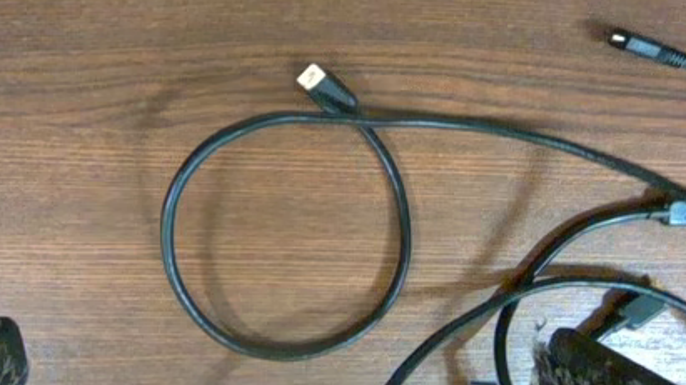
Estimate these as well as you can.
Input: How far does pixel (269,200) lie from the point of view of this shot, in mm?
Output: I'd estimate 261 mm.
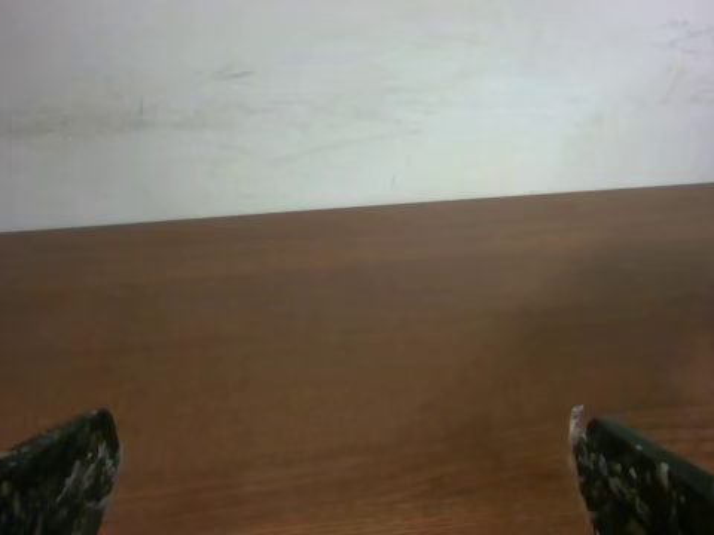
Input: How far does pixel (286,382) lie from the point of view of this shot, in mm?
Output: I'd estimate 354 mm.
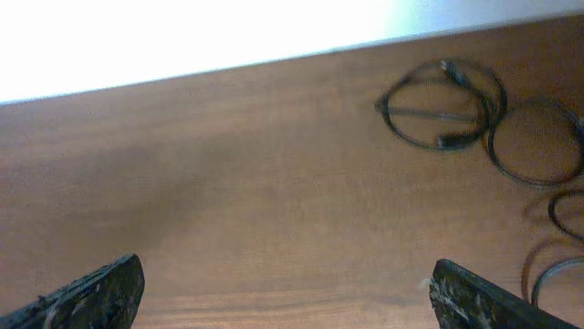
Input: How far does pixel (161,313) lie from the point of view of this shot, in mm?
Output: I'd estimate 358 mm.
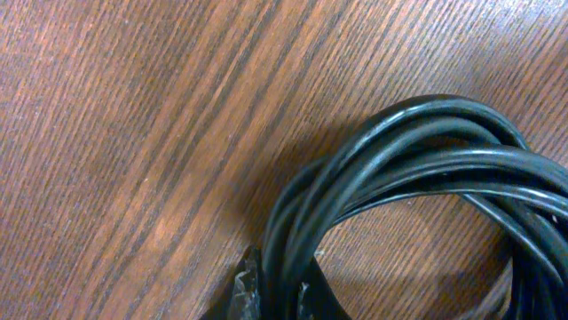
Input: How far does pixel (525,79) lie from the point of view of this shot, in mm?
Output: I'd estimate 95 mm.
